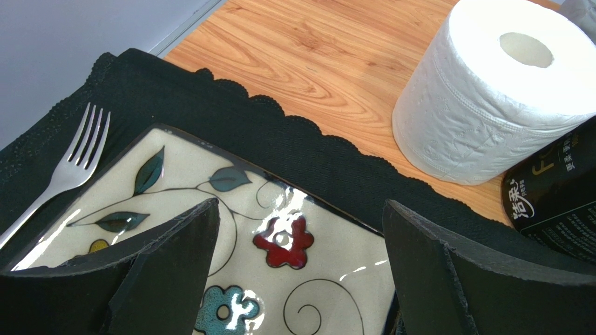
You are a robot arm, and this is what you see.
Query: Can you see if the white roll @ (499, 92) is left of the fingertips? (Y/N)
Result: N
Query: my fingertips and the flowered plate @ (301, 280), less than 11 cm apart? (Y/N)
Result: Y
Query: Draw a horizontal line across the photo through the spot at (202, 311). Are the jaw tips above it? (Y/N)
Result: Y
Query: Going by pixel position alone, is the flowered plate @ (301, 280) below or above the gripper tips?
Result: below
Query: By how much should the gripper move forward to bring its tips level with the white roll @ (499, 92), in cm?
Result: roughly 7 cm
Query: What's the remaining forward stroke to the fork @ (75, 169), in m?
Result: roughly 0.06 m
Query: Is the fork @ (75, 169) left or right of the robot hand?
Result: left
